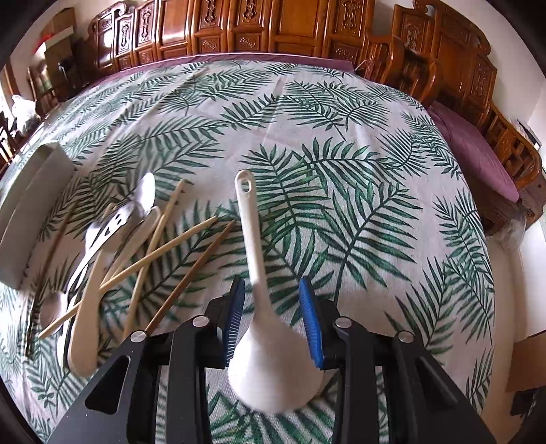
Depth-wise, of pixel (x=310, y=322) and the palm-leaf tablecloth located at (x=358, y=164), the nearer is pixel (x=310, y=322).
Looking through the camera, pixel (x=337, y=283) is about 13.7 centimetres away.
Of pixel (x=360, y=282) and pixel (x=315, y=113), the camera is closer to pixel (x=360, y=282).
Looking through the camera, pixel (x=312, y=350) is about 7.4 centimetres away.
